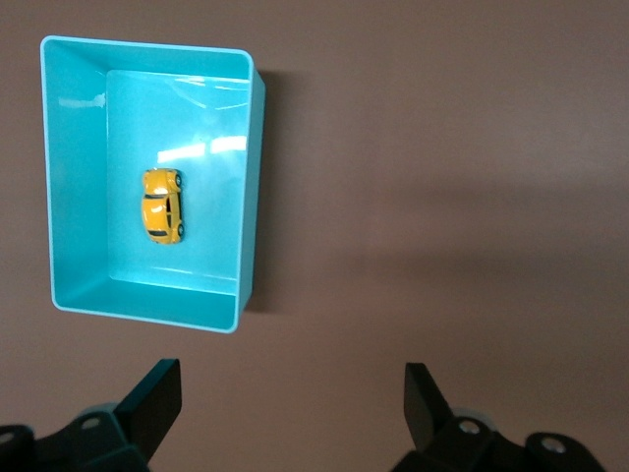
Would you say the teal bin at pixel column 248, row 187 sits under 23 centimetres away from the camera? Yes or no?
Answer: no
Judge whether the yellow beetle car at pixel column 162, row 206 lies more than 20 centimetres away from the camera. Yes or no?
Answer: yes
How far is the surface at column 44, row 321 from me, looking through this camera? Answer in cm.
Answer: Somewhere near 59.4 centimetres.
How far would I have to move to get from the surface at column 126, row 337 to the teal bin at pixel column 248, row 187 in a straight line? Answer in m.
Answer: The distance is about 0.331 metres.
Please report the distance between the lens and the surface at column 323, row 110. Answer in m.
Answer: Close to 0.498 metres.
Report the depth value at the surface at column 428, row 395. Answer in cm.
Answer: About 12.3 centimetres.
